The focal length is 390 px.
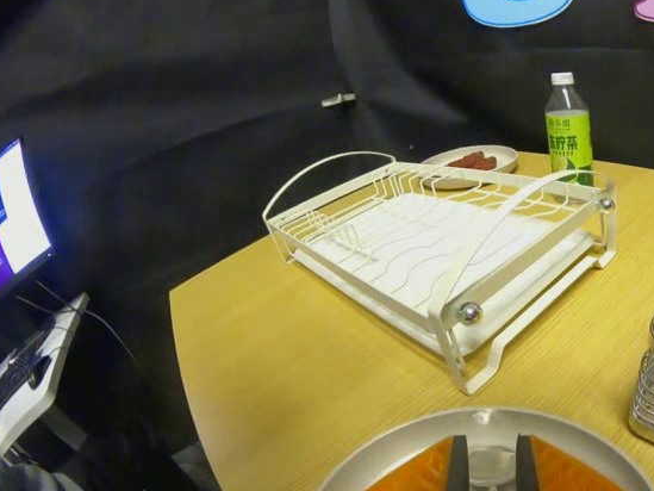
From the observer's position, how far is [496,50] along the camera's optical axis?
702 mm

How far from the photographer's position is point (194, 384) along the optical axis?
0.41 m

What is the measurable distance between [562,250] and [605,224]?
0.06 m

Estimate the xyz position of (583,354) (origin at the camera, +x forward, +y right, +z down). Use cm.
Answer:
(23.2, 18.5, 9.4)

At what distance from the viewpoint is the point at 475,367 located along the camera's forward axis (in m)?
0.27

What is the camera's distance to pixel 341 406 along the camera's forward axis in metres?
0.30

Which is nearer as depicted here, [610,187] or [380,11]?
[610,187]

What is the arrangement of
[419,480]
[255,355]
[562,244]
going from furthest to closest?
[255,355]
[562,244]
[419,480]

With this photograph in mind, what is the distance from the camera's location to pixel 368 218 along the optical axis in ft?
2.04

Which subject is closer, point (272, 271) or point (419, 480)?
point (419, 480)

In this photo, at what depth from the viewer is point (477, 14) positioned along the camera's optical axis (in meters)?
0.69

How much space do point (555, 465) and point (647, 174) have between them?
0.63 metres

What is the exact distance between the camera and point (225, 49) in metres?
0.94

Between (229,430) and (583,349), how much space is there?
32.3 cm

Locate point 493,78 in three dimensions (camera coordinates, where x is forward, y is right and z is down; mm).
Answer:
(746, 325, -442)

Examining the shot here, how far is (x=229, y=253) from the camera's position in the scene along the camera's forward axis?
111.0 centimetres

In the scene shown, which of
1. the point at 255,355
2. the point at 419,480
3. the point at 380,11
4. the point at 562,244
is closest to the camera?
the point at 419,480

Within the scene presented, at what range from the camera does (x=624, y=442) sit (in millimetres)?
152

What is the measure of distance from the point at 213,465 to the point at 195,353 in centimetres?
20.2

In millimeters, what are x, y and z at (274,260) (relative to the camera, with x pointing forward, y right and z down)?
(645, -88, 25)

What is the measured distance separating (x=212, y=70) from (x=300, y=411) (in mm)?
998

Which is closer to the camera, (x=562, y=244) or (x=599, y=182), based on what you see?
(x=562, y=244)

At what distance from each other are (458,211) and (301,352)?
312 millimetres
